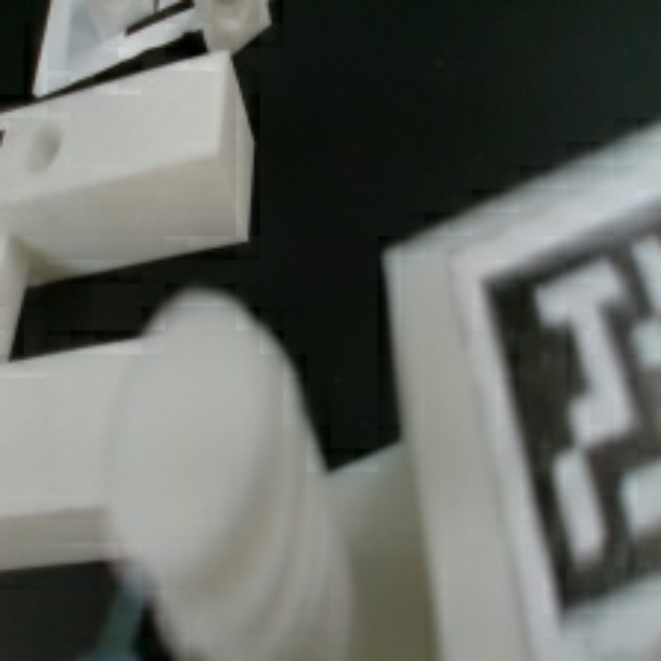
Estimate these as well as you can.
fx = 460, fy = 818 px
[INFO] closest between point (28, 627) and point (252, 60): point (28, 627)
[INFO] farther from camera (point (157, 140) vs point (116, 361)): point (157, 140)
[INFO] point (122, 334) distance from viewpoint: 186 millimeters
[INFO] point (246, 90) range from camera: 215 millimeters
